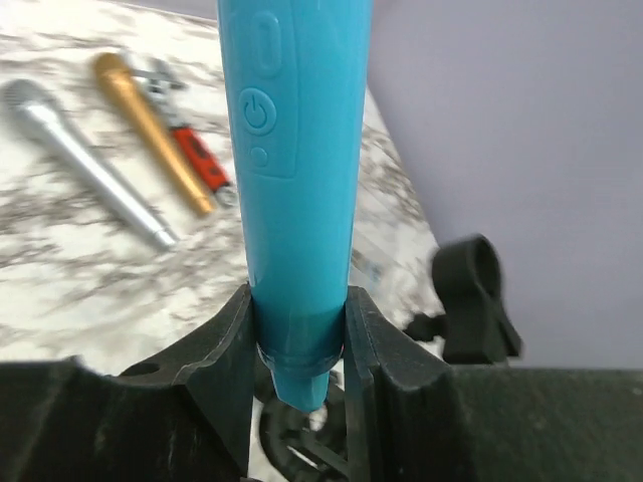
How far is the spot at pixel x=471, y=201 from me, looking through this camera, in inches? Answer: 32.5 inches.
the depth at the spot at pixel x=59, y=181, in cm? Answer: 43.9 centimeters.
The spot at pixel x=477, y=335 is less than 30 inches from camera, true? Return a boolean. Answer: True
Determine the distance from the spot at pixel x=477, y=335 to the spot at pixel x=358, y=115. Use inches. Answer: 9.3 inches.
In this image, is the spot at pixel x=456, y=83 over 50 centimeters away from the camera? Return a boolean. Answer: True
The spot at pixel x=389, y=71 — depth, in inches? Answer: 35.3 inches.
